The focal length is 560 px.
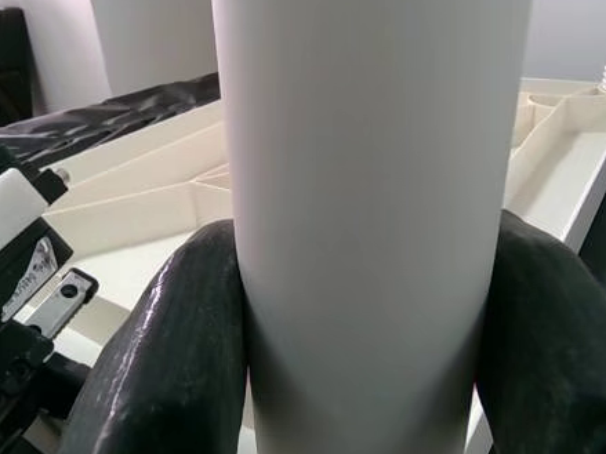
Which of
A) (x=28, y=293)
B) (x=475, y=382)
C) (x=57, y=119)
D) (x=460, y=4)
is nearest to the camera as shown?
(x=460, y=4)

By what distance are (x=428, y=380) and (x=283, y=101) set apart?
1.55 inches

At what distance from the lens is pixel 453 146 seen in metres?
0.060

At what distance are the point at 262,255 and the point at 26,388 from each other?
14.5cm

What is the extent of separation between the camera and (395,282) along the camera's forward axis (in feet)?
0.211

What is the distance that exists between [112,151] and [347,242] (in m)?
0.380

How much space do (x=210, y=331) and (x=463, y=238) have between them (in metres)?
0.032

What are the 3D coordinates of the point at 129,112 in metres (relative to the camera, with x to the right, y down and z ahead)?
(-0.227, -0.151, 0.719)

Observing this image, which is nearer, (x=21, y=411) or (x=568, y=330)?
(x=568, y=330)

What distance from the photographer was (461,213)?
0.063 meters

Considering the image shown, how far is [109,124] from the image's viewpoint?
2.220 ft

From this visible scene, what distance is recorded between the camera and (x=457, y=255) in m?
0.065

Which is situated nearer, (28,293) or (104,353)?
(104,353)

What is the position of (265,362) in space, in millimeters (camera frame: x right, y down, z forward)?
(-5, 18, 77)

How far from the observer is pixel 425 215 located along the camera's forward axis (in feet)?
0.203

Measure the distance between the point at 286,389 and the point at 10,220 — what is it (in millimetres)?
98

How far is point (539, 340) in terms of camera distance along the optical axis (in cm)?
6.4

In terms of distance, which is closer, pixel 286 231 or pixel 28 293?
pixel 286 231

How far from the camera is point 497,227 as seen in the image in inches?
2.78

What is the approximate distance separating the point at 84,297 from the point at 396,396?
0.162 m

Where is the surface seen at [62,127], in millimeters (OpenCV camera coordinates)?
(-293, -122, 673)

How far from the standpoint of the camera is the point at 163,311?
2.64 inches

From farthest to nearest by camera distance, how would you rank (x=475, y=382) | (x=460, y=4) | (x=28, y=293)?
(x=28, y=293) → (x=475, y=382) → (x=460, y=4)
